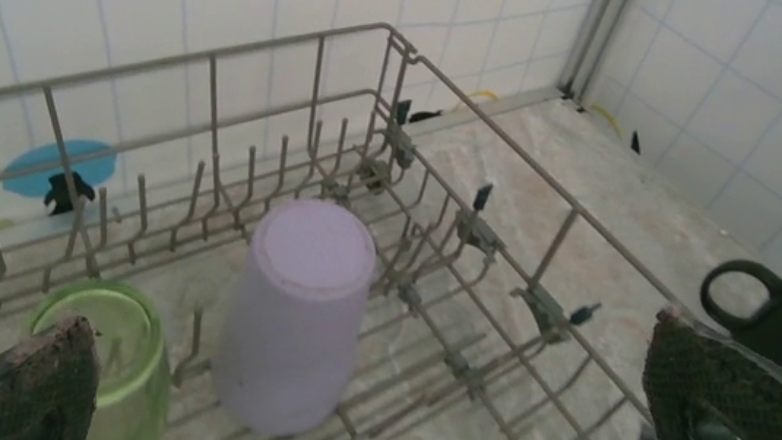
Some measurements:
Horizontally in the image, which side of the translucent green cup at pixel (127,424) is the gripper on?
right
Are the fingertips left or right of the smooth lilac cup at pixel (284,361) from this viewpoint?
right
